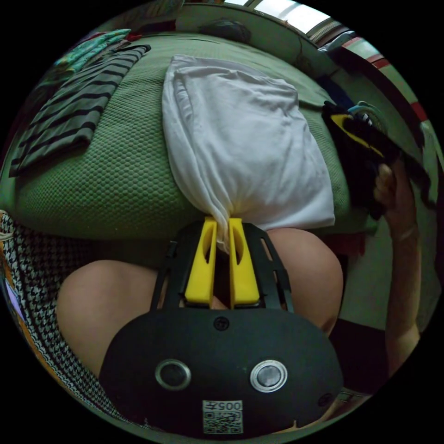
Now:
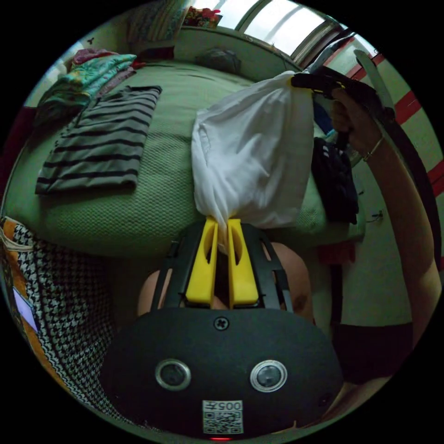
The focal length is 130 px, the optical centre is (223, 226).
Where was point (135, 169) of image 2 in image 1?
[91, 122]
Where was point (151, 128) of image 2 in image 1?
[125, 78]
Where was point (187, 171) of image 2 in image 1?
[159, 115]
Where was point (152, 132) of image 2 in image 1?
[126, 82]
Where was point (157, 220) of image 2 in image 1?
[107, 185]
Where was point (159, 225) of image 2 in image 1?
[111, 191]
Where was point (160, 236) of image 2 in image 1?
[112, 209]
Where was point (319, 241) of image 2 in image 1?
[338, 229]
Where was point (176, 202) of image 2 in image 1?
[136, 157]
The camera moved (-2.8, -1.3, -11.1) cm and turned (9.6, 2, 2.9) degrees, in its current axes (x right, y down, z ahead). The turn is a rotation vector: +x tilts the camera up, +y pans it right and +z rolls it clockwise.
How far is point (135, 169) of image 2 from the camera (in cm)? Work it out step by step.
Match in image 1: (91, 122)
Lens distortion: too large to triangulate
Estimated depth ≈ 21.3 cm
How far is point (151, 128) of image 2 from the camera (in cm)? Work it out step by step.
Match in image 1: (125, 78)
Lens distortion: too large to triangulate
Estimated depth ≈ 25.1 cm
